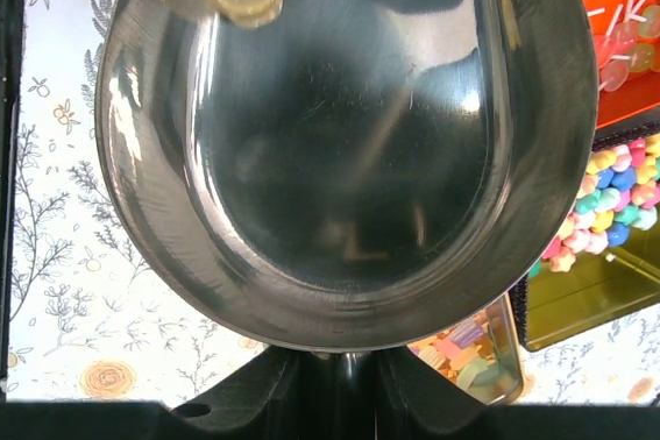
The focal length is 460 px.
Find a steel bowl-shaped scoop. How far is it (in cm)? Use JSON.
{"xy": [341, 174], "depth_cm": 13.1}
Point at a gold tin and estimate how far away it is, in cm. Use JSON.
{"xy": [608, 286], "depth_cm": 44.2}
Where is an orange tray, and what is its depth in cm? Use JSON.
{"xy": [647, 90], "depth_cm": 32.8}
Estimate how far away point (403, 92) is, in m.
0.132
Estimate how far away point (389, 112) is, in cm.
13.2
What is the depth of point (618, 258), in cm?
44.7
